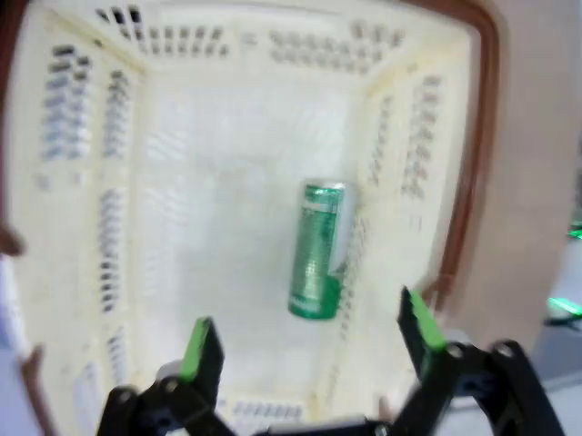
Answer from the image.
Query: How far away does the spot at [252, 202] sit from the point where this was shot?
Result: Maybe 33.0 cm.
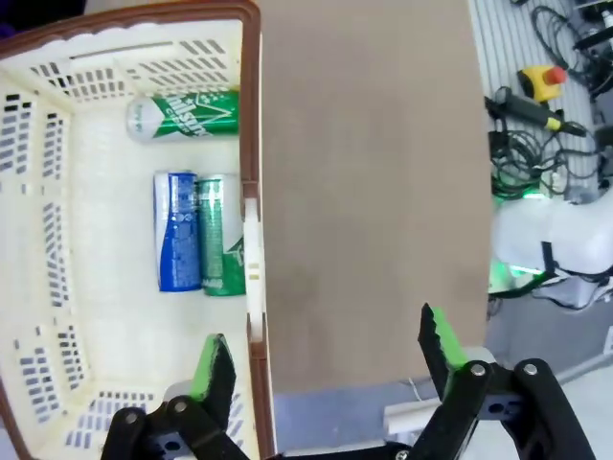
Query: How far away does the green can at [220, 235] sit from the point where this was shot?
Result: Maybe 36.3 cm.
